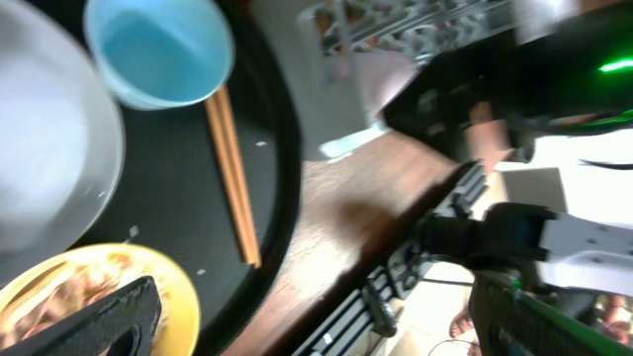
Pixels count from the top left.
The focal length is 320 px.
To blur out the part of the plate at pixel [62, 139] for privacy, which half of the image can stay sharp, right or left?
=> Right.
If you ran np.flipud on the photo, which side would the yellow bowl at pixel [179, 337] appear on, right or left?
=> Left.
